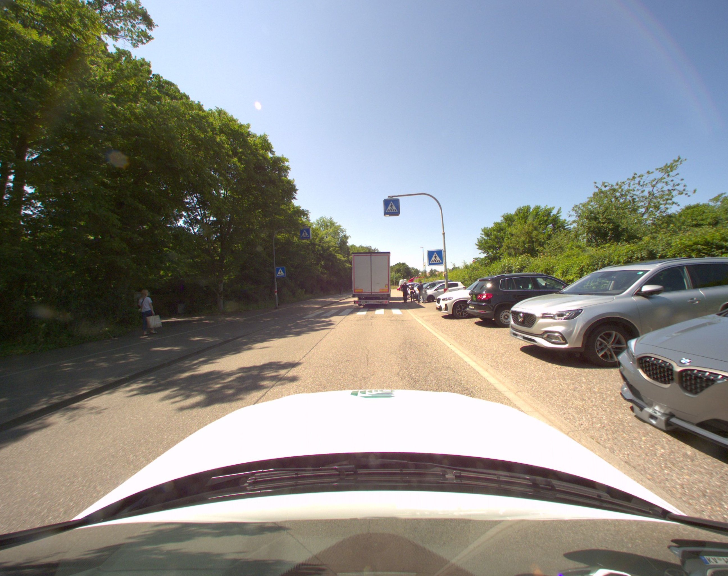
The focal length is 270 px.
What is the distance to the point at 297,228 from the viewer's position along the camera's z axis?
18572 millimetres

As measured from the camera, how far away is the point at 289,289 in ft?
105

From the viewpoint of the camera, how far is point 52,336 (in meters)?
7.87

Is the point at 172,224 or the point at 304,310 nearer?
the point at 172,224

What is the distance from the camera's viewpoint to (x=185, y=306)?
18132 millimetres

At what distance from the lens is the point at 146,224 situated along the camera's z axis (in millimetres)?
12012

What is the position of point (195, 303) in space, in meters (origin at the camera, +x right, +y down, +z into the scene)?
(-11.76, 1.14, 18.47)

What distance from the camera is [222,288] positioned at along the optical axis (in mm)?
18060

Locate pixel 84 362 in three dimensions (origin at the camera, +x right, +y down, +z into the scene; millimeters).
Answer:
(-6783, 1774, 6487)

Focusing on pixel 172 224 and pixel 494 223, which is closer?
pixel 172 224

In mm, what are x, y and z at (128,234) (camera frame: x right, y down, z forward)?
(-10156, -2165, 11497)

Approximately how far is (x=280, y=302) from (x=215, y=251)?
7526mm

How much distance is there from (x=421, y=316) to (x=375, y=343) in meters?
6.33

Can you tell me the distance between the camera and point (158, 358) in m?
6.62

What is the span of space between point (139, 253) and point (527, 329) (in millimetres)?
15525

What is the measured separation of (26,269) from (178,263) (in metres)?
4.69

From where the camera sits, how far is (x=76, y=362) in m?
6.36

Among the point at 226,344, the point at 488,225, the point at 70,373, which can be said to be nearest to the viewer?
the point at 70,373

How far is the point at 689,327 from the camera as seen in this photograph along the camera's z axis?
2.87 metres

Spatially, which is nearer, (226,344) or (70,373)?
(70,373)

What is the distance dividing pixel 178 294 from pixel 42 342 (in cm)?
1529

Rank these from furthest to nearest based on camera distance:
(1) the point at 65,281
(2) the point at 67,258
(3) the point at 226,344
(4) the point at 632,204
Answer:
(4) the point at 632,204 > (2) the point at 67,258 > (1) the point at 65,281 > (3) the point at 226,344

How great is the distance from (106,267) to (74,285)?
58.7 inches
